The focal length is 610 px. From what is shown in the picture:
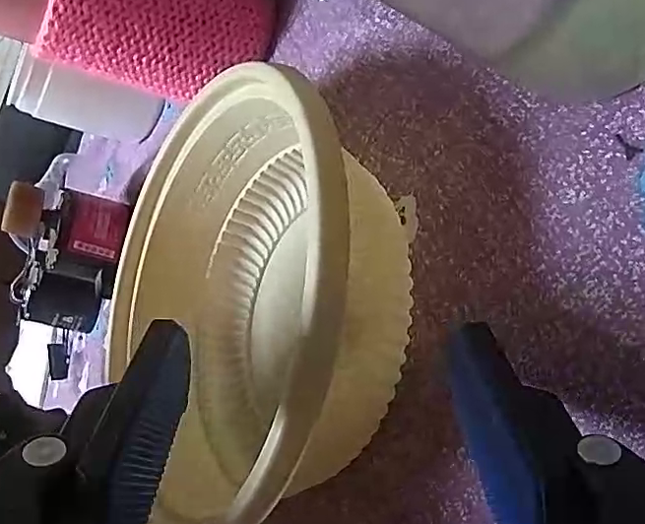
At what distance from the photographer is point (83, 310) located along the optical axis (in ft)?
1.417

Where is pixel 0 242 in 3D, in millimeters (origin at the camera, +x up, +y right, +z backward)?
(34, -1028, -1755)

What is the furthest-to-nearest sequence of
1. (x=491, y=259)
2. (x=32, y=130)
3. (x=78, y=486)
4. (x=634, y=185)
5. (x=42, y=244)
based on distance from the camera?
(x=32, y=130) > (x=42, y=244) > (x=491, y=259) > (x=634, y=185) > (x=78, y=486)

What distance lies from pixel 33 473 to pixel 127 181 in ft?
1.172

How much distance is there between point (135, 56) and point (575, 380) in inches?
8.60

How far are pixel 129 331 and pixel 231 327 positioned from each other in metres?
0.040

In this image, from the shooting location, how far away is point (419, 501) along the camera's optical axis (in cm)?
14.5

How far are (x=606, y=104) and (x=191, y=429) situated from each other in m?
0.172

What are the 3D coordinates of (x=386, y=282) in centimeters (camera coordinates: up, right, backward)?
(-0.5, 1.5, -14.6)

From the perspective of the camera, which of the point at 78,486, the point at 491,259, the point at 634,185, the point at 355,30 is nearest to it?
the point at 78,486

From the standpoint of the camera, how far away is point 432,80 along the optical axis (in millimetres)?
170

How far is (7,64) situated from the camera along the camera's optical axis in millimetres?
1572

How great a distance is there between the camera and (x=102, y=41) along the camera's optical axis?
0.235 meters

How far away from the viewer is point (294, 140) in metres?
0.191

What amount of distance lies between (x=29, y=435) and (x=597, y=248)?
0.138 m

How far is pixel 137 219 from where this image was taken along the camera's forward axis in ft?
0.743

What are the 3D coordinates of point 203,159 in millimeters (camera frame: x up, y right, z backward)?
(36, -42, -211)

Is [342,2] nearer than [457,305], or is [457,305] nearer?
[457,305]

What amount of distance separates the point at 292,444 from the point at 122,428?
1.51 inches

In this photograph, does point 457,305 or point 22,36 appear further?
point 22,36

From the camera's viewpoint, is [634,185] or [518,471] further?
[634,185]

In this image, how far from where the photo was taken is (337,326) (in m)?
0.116

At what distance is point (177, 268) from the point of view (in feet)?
0.758
